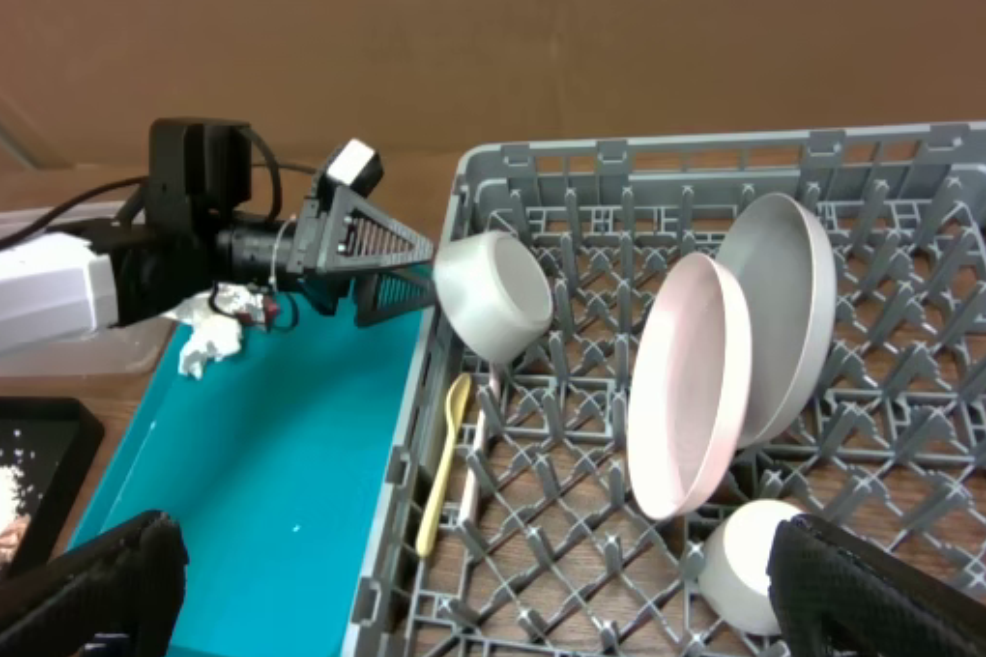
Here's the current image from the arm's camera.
Tell me the along-axis distance from the gripper's tips to the white cup located at column 492, row 286. (in inches) A rough figure will do. Answer: 15 inches.
